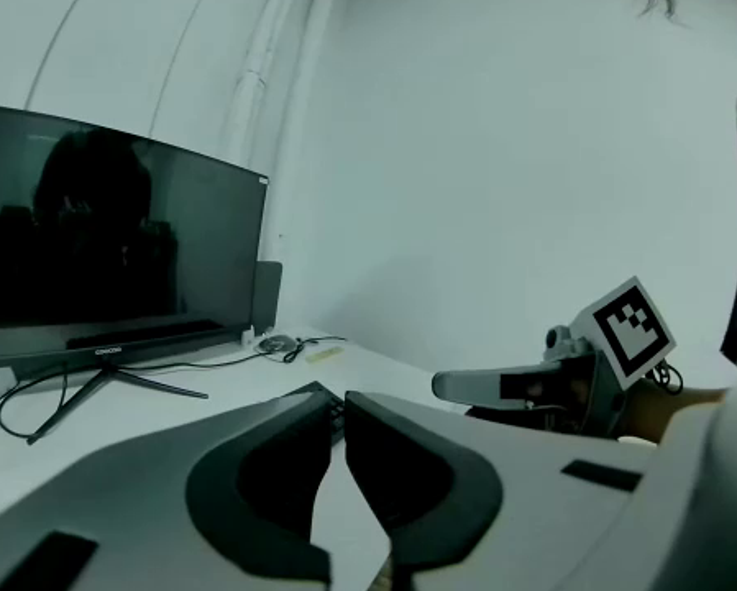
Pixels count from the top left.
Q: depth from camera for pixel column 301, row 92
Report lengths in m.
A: 0.704m
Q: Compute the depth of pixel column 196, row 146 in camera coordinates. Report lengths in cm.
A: 51.5cm
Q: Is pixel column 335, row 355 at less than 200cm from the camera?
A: yes
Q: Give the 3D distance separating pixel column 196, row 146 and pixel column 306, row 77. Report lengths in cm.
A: 50.9cm
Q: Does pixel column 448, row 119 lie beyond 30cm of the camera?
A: yes
